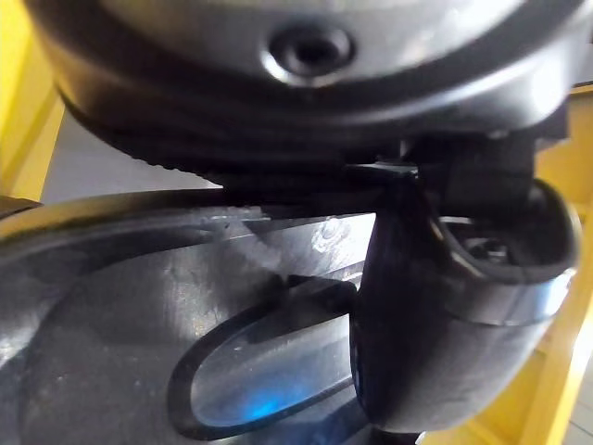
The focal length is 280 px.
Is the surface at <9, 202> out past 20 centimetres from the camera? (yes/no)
no
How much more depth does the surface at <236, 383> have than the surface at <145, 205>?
~3.0 centimetres
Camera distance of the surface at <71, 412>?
~7.5 centimetres
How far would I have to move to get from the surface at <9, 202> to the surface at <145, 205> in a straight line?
~7.2 centimetres
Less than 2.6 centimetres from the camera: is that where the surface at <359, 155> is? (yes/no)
no
